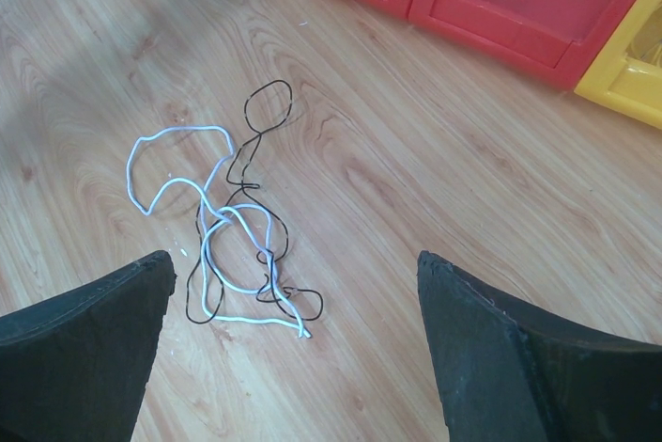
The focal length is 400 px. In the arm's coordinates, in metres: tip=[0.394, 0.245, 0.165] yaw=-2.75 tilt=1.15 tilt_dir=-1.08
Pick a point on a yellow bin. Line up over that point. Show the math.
Yellow bin: pixel (646, 77)
Spot straight below the gripper: (346, 291)
Gap right in the picture ≈ 0.183 m
Gap up in the picture ≈ 0.111 m
Picture right, in the arm's axes = (cos(yaw), sin(yaw)) = (cos(-2.75), sin(-2.75)) = (-0.924, -0.382)
Picture up, in the arm's axes = (-sin(yaw), cos(yaw)) = (0.382, -0.924)
Move = gap right × picture right + gap up × picture up = 0.183 × (-0.924, -0.382) + 0.111 × (0.382, -0.924) = (-0.127, -0.172) m
Goal = tip + move = (0.394, 0.245) + (-0.127, -0.172) = (0.267, 0.073) m
Distance to move = √((-0.127)² + (-0.172)²) = 0.214 m
Lined up before the move (within 0.02 m)? 0.214 ≥ 0.02, so no
